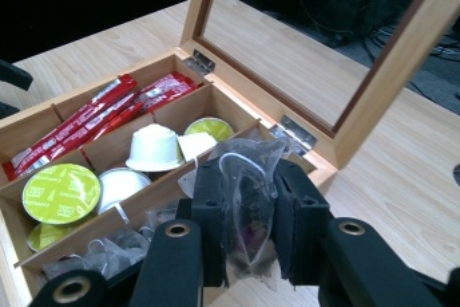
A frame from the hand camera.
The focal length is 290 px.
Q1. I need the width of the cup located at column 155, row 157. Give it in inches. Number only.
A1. 1.6

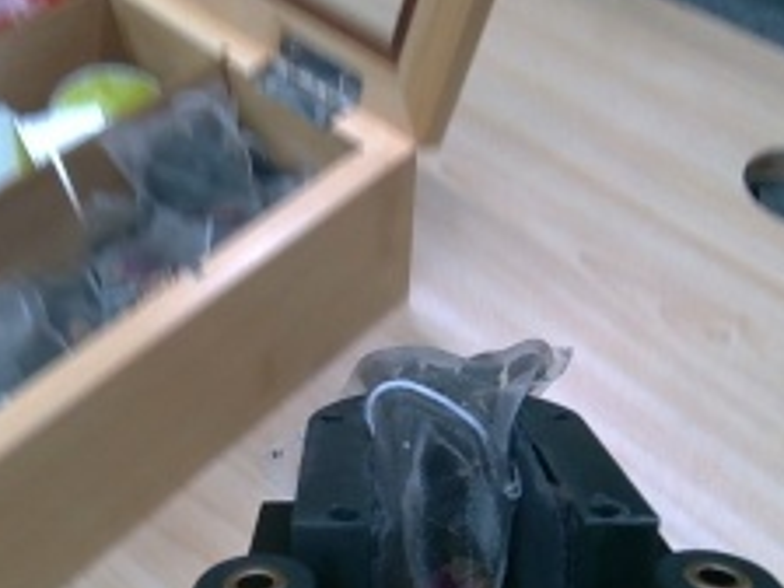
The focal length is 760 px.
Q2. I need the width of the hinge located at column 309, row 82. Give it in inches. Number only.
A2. 0.8

